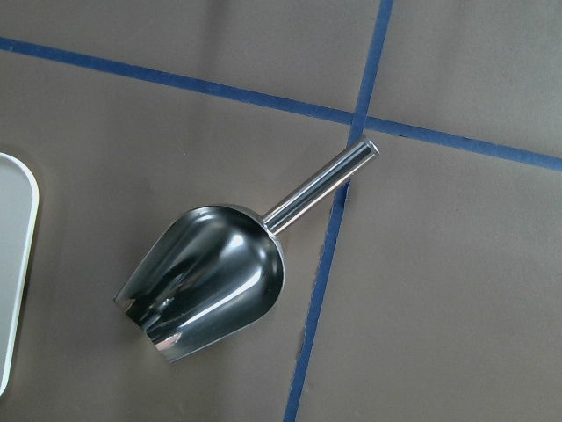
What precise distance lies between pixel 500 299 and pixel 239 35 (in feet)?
1.007

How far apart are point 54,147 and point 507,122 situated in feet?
1.219

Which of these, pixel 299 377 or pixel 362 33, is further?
pixel 299 377

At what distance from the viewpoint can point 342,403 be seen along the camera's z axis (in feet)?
1.154

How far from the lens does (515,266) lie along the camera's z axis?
1.114 ft

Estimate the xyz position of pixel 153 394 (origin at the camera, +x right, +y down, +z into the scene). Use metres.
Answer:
(-0.112, 0.161, 0.353)

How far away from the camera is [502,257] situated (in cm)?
33.9

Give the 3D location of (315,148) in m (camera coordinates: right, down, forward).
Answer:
(0.028, -0.050, 0.333)

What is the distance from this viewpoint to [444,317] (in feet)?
1.129

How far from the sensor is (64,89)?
1.086 ft

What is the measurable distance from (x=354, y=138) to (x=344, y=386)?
21.1 centimetres

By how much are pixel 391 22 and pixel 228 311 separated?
262 millimetres

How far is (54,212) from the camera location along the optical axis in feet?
1.115

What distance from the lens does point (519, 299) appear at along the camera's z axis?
0.342 m

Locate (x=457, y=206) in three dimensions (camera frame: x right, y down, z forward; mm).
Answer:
(145, -3, 336)

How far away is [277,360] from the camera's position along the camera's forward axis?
1.146 ft

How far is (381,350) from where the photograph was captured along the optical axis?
34.7 cm

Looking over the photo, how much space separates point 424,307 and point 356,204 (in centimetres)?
10.5

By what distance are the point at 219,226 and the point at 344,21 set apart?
0.190 metres
